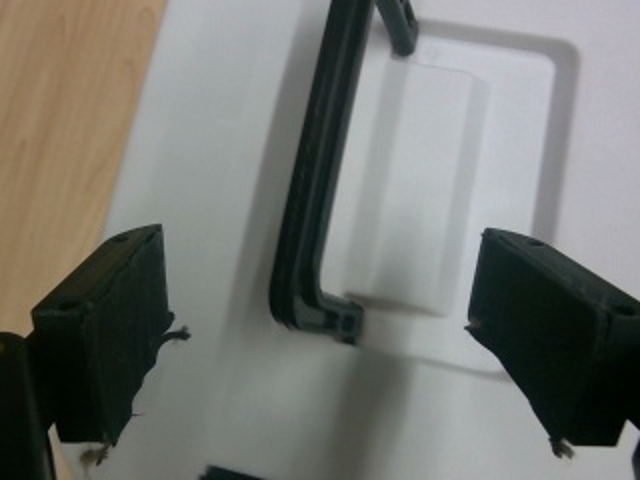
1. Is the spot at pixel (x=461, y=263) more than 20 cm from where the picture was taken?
No
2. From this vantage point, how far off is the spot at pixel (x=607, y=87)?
14.9 cm
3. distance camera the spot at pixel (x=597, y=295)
7.4 cm
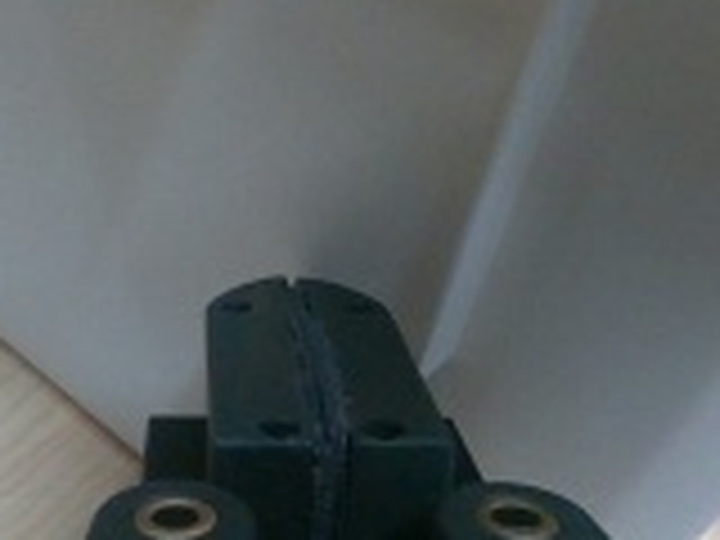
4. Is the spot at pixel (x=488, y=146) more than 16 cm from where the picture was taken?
No
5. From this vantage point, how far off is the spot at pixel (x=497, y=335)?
9.3 cm
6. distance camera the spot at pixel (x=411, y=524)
7.9 cm
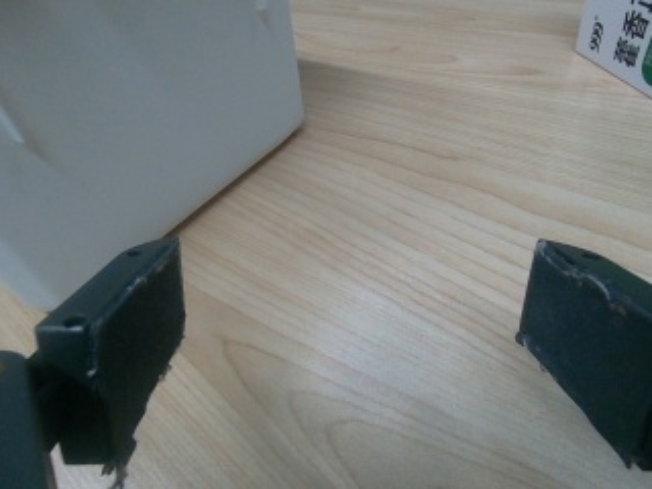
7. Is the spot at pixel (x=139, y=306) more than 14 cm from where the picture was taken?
No
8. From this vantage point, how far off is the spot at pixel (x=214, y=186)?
19.7 cm
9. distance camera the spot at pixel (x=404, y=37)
30.8 cm
